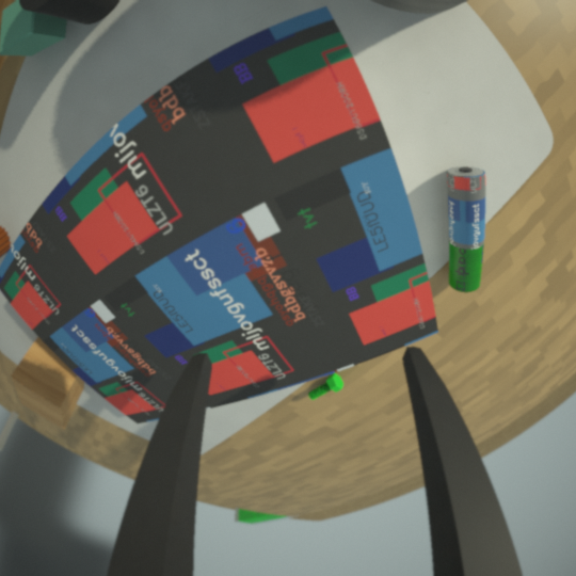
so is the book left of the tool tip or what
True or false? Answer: true
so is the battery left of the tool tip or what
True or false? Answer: false
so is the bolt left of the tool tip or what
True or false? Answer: false
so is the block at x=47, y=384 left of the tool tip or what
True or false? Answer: true
